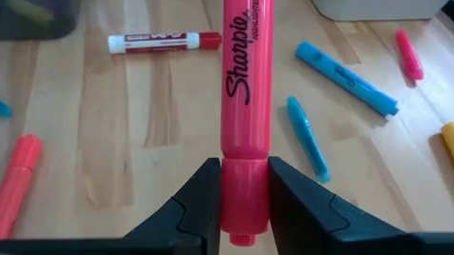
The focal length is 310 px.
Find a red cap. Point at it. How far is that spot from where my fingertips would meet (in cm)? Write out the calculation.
Where the fingertips would meet: pixel (248, 173), depth ≈ 10.9 cm
Red cap: pixel (28, 145), depth ≈ 23.7 cm
Forward = object depth − fingertip depth = 23.7 − 10.9 = 12.8 cm
Right of the fingertips ≈ -15.7 cm
Down from the fingertips ≈ 0.1 cm
Straight-line distance = √(forward² + right² + down²) = √(12.8² + (-15.7)² + 0.1²) = 20.3 cm
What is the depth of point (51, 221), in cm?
21.9
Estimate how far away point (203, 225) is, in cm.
6.2
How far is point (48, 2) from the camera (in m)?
0.290
